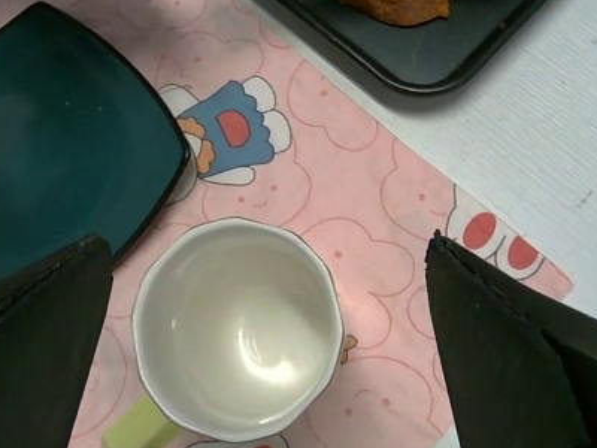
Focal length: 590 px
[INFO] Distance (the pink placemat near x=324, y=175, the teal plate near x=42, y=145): 0.179 meters
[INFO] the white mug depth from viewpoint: 0.314 meters
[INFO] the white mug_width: 0.078 meters
